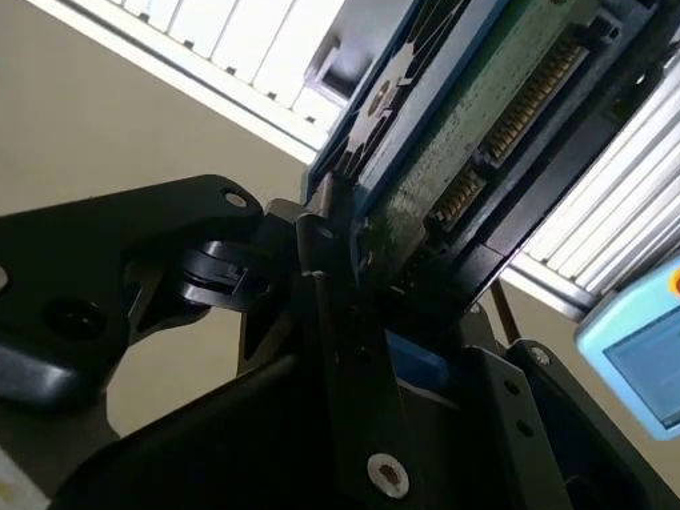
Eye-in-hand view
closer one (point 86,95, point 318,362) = point 318,362
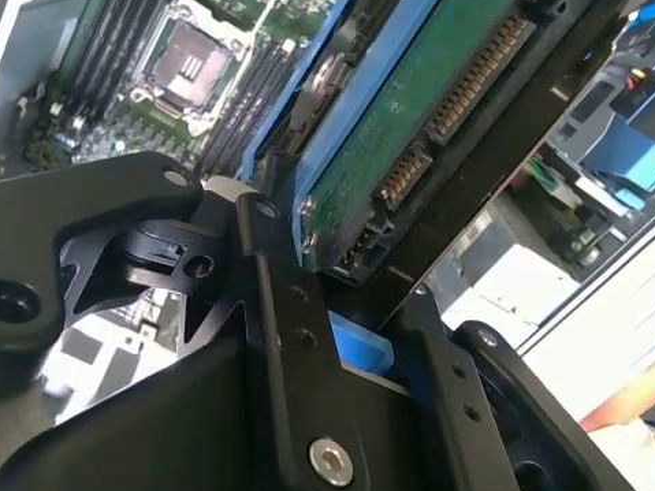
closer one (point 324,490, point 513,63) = point 324,490
